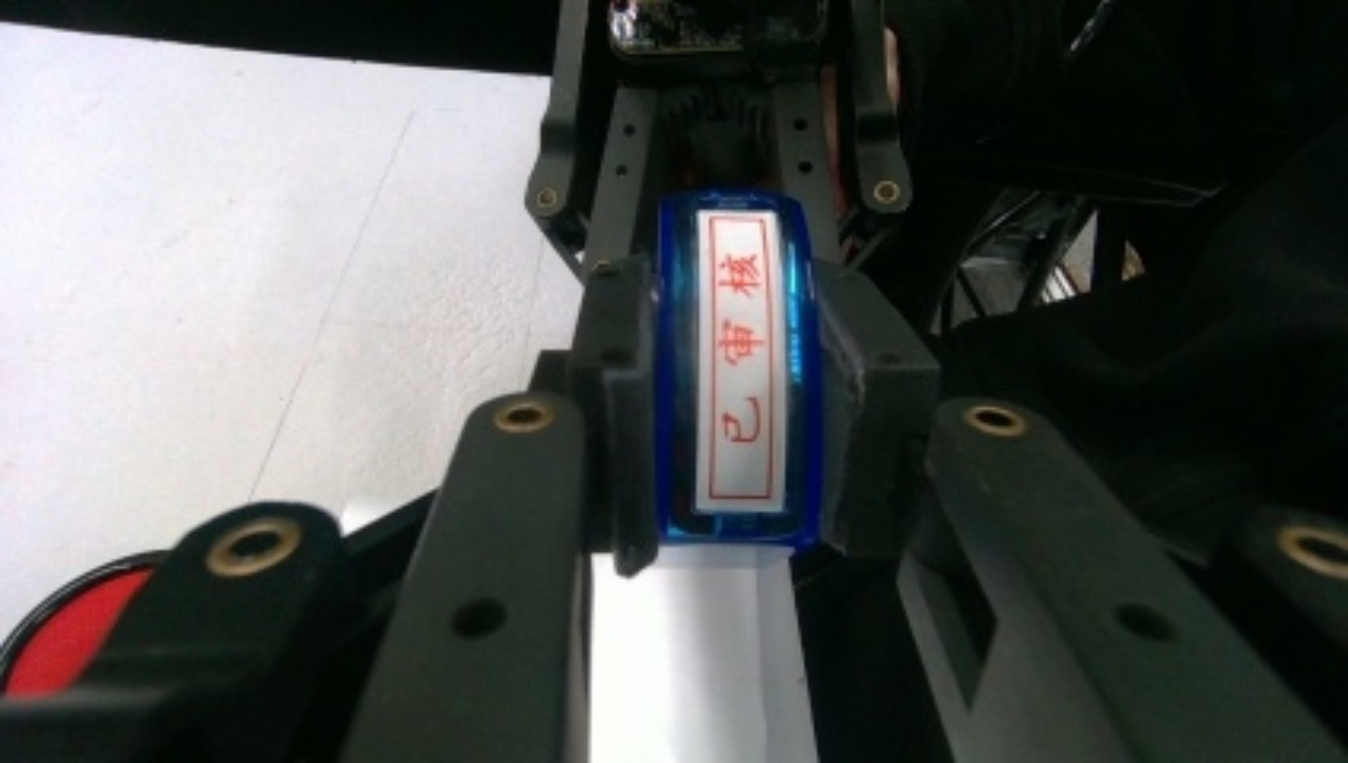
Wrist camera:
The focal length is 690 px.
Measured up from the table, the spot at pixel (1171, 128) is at 9.4 cm.
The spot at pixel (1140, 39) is 13.0 cm above the table.
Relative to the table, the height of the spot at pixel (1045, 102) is 9.9 cm.
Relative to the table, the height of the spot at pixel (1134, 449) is 2.2 cm.
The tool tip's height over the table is 15.9 cm.
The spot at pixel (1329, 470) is 6.7 cm above the table.
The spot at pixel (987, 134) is 8.3 cm above the table.
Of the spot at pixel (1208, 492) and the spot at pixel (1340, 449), the spot at pixel (1208, 492) is lower.
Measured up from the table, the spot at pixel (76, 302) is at 0.0 cm.
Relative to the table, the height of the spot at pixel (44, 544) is 0.0 cm.
